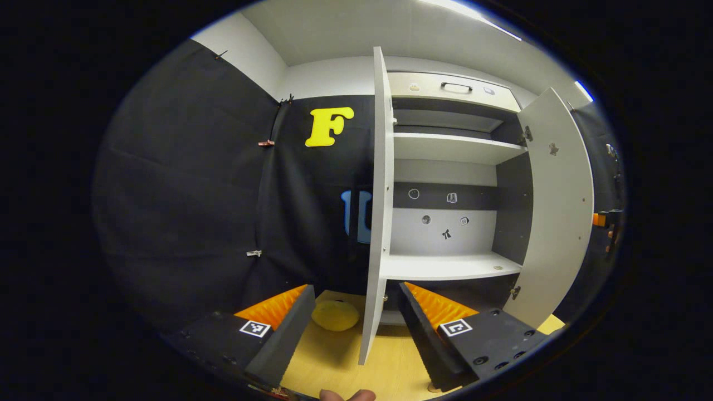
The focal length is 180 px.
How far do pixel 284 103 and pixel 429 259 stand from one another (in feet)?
4.793

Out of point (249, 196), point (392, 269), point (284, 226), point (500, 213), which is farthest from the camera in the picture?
point (284, 226)

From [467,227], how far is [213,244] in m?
1.153

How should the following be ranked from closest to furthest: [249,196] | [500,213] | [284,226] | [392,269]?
[392,269] < [500,213] < [249,196] < [284,226]

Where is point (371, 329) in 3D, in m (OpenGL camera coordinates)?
(0.026, -0.230, -0.217)

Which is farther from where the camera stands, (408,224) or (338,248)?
(338,248)

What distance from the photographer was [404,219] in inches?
28.88

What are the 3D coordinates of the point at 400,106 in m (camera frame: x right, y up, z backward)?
(0.165, 0.403, -0.550)

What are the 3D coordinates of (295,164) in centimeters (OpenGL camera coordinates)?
(-36.9, 27.3, -103.4)

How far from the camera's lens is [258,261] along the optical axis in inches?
34.96

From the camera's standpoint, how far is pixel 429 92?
450 mm

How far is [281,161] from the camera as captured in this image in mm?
1023

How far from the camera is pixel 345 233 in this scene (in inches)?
39.21

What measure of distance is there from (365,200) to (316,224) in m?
0.322

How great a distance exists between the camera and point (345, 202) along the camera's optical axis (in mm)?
1000

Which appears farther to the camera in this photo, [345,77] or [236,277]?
[345,77]

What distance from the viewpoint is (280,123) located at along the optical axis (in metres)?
1.042

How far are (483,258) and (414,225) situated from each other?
1.146ft

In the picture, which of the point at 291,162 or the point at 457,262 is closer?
the point at 457,262

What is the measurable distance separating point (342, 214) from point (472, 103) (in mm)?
878

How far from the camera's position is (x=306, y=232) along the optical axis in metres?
1.016

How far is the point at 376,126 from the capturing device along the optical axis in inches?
9.12

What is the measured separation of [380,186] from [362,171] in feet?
2.584
